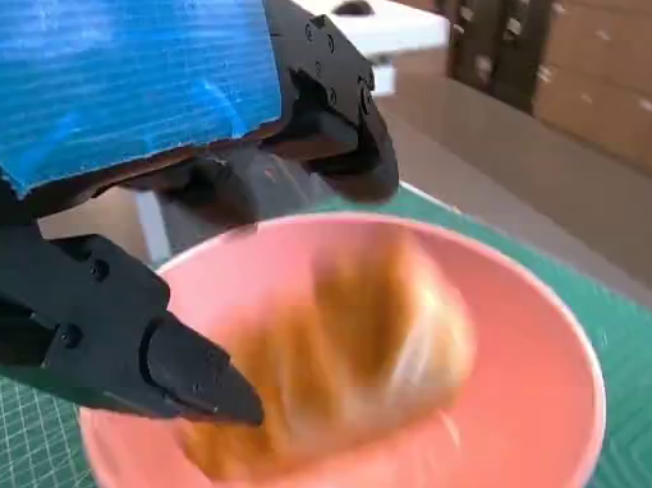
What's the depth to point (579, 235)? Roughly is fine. It's 67in away.
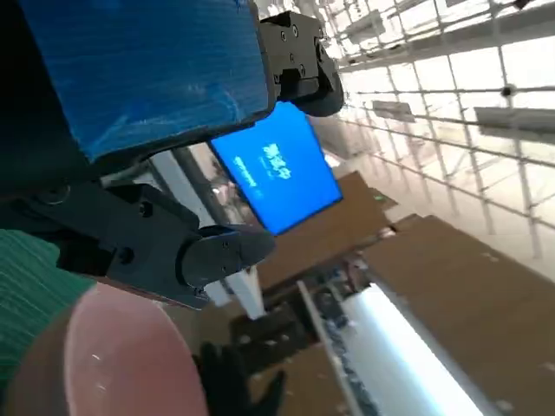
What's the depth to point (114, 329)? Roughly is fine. It's 14in away.
